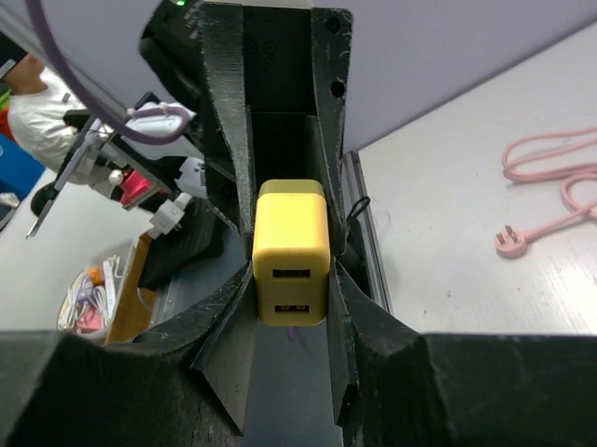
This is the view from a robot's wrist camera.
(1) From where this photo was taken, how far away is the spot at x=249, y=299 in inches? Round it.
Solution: 4 inches
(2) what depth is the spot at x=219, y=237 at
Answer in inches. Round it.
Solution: 35 inches
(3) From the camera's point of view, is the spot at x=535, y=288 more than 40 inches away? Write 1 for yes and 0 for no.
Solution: 0
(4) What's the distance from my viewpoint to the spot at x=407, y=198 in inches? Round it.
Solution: 25 inches
